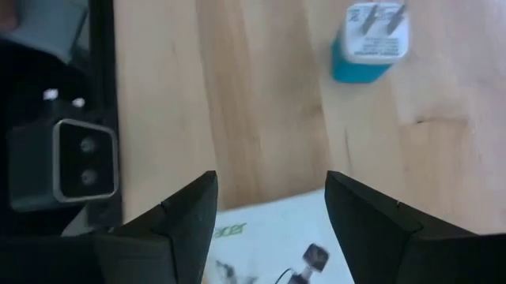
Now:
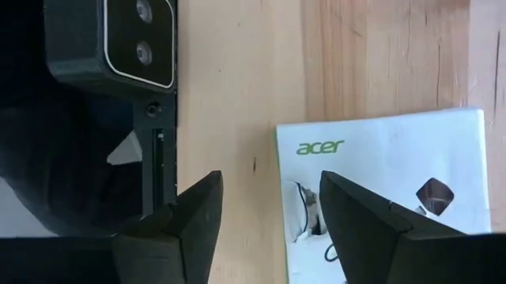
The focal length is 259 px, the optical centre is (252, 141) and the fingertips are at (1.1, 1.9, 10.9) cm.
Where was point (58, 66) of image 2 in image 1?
[18, 202]
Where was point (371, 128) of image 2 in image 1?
[265, 211]
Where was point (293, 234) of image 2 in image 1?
out of view
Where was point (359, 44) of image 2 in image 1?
[255, 146]
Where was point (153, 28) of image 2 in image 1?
[97, 155]
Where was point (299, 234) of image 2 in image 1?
out of view
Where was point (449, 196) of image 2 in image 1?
[325, 256]
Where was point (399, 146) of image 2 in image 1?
[285, 222]
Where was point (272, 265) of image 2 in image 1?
out of view
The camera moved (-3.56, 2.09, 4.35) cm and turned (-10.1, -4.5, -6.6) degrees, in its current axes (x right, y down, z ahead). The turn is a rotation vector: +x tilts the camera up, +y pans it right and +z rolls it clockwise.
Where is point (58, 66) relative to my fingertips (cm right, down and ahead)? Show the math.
Same point in image 1: (18, 202)
Lens distortion: small
With the camera's turn undone = (18, 202) rotated by (10.1, 4.5, 6.6) degrees = (53, 129)
Disparity in y = 129 - 66 = 63 px
Pixels from centre = 129 - 141 = -12 px
Depth = (focal length * move down - pixels from centre * move ahead) / disparity = (259 * 2.09 - (-12) * 4.35) / 63 = (541.31 - (-52.2)) / 63 = 593.51 / 63 = 9.4 cm
Right of the camera ≈ -7.2 cm
Down from the camera ≈ -2.8 cm
Offset = (right, down, depth) - fingertips = (-7.2, -2.8, 9.4) - (1.1, 1.9, 10.9) = (-8.3, -4.7, -1.5) cm
Between the fingers? no
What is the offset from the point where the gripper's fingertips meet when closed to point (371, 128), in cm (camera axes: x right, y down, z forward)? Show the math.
Same point in image 1: (265, 211)
Lens distortion: small
With the camera's turn undone = (265, 211) rotated by (10.1, 4.5, 6.6) degrees = (279, 166)
Disparity in x = 279 - 371 = -92 px
Pixels from centre = 279 - 252 = 27 px
Depth = (focal length * move right - pixels from centre * move ahead) / disparity = (259 * (-3.56) - 27 * 4.35) / (-92) = (-922.04 - 117.45) / (-92) = -1039.49 / (-92) = 11.3 cm
Right of the camera = (x - centre x) * depth / focal length = (371 - 252) * 11.3 / 259 = 5.2 cm
Down from the camera = (y - centre y) * depth / focal length = (128 - 141) * 11.3 / 259 = -0.6 cm
Offset = (right, down, depth) - fingertips = (5.2, -0.6, 11.3) - (1.1, 1.9, 10.9) = (4.1, -2.5, 0.4) cm
Between the fingers? no
